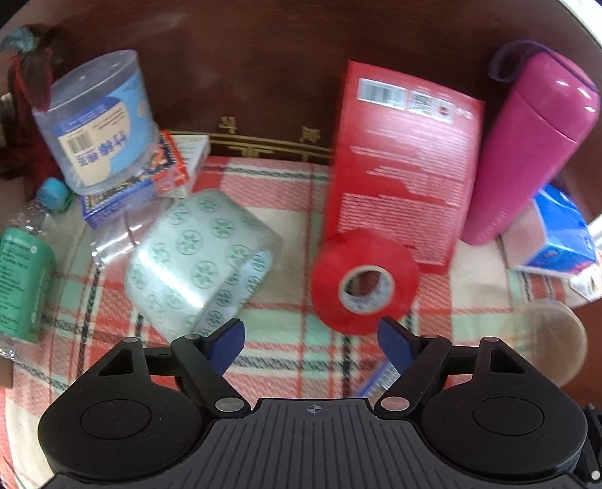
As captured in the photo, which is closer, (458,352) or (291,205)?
(458,352)

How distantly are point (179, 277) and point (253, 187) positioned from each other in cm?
13.7

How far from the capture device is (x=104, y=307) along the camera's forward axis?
0.554ft

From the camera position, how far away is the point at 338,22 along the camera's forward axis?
0.14 meters

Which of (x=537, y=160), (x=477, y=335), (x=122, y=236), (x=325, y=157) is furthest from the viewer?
(x=325, y=157)

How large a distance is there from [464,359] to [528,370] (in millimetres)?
24

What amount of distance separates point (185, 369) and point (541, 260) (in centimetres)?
29.8

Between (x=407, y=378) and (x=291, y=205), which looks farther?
(x=291, y=205)

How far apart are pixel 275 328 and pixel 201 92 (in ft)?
0.65

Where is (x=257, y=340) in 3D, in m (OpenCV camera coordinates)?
(-0.037, 0.059, 0.185)

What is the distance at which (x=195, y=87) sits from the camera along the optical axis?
0.19 meters

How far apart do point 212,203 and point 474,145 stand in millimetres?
173

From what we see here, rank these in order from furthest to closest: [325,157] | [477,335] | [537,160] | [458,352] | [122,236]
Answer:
[325,157], [477,335], [122,236], [537,160], [458,352]

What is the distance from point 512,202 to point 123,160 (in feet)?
0.99

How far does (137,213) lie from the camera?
182mm

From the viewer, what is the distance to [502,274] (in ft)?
0.77

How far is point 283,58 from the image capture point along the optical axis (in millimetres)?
168

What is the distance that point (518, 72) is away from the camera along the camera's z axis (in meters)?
0.13

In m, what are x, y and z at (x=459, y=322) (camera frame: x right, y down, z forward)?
(0.126, 0.058, 0.211)

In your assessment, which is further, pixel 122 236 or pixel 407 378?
pixel 122 236

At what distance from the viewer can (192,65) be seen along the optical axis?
6.63 inches

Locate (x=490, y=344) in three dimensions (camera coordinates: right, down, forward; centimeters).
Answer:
(6.2, 3.1, 8.0)

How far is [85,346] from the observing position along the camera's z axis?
0.503ft
